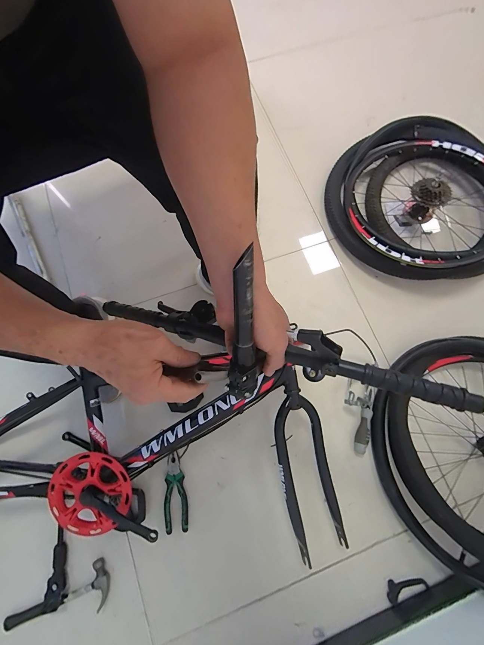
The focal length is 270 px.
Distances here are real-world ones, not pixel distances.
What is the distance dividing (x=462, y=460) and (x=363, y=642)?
46.5 cm

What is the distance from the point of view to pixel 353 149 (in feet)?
2.994

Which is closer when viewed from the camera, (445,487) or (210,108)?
(210,108)

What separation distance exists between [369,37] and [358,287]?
1.112 m

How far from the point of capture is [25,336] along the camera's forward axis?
0.238m

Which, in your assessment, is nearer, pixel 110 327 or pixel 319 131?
pixel 110 327

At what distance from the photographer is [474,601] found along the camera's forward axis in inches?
22.38

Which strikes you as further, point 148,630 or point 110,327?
point 148,630

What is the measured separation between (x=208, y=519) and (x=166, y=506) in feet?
0.353

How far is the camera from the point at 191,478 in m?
0.676

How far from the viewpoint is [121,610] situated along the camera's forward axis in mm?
607

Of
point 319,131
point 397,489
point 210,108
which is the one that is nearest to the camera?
point 210,108

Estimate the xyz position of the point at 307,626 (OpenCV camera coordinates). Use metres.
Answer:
(0.147, 0.682, 0.602)

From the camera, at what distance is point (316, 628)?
1.980ft

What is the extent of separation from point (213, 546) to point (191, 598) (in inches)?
4.46

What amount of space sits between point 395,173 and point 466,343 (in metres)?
0.567

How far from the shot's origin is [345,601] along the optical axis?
613 millimetres

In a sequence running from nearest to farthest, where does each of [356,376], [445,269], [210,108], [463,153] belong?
1. [210,108]
2. [356,376]
3. [445,269]
4. [463,153]

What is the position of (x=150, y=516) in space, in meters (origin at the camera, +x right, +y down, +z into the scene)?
(-0.219, 0.465, 0.644)

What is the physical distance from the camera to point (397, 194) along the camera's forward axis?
854 millimetres

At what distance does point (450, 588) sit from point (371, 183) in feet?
3.569

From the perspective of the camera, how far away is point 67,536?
2.093ft

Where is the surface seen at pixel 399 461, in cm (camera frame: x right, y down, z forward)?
(38.5, 34.0, 65.7)
